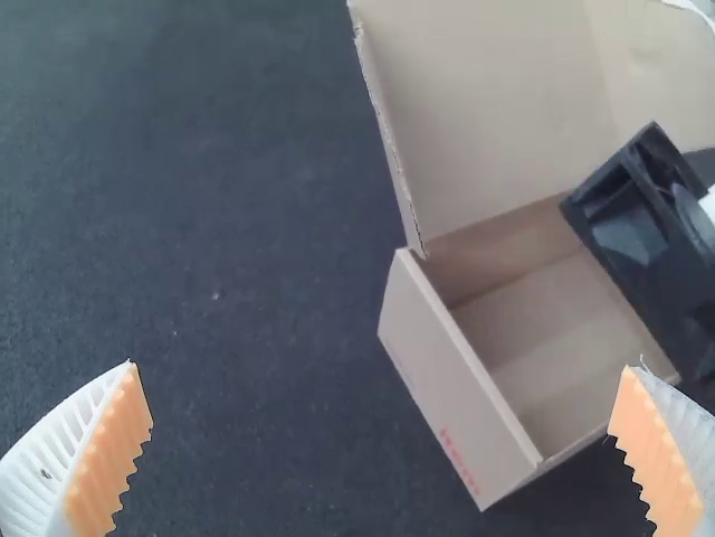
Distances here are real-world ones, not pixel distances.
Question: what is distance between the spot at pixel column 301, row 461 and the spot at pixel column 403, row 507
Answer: It's about 62 mm.

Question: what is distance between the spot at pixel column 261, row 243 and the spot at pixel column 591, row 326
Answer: It's about 229 mm.

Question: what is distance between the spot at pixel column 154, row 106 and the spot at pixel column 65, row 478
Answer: It's about 435 mm.

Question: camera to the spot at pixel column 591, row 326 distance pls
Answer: 400 mm or so.

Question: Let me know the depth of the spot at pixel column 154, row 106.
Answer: I'd say 460 mm.

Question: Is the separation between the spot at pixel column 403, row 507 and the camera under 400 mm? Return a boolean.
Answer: True

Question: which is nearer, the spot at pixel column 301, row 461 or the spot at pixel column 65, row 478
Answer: The spot at pixel column 65, row 478.

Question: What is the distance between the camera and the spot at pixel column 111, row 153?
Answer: Close to 427 mm.

